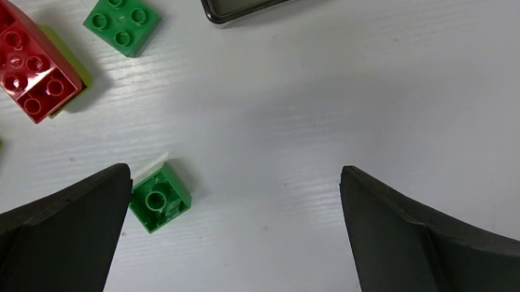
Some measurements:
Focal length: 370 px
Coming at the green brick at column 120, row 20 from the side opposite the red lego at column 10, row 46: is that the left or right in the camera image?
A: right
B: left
A
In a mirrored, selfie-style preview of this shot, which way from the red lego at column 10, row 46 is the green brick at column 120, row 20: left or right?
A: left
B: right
A
